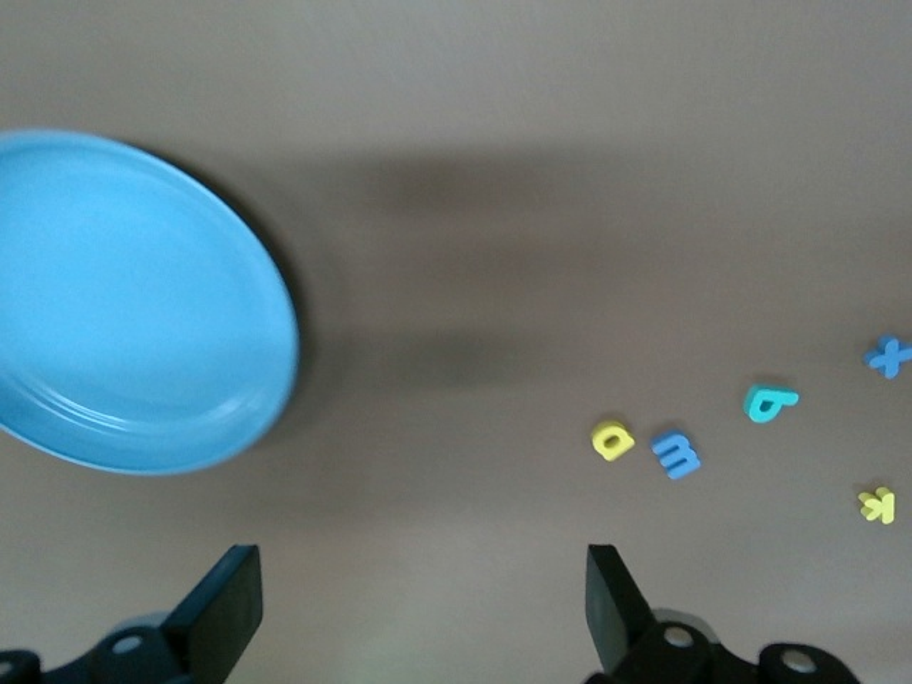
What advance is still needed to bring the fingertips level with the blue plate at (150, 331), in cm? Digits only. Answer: 16.1
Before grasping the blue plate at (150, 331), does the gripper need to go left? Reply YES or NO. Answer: YES
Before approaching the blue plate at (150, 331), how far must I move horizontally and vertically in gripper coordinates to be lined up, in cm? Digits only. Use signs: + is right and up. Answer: (-17.0, 5.8)
